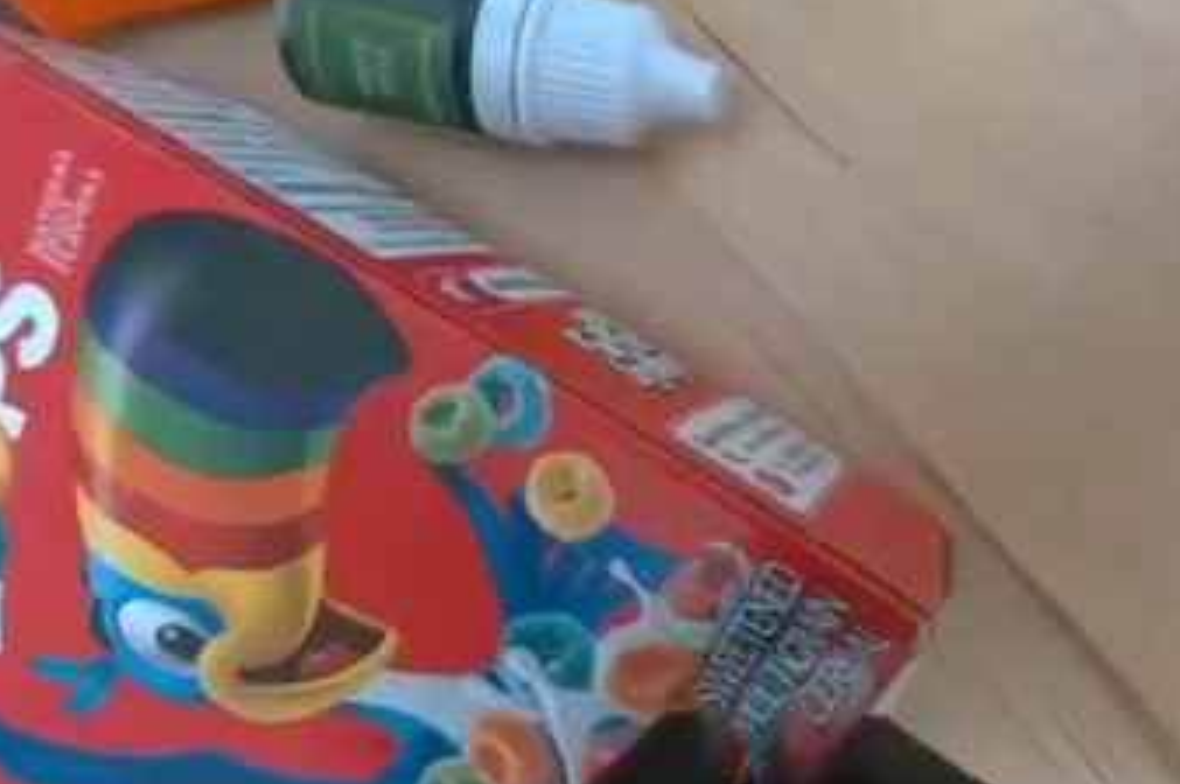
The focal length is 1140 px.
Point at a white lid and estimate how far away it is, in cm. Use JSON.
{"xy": [579, 71], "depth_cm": 11.4}
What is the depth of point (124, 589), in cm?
11.1
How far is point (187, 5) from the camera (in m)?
0.13
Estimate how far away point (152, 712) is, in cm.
11.3
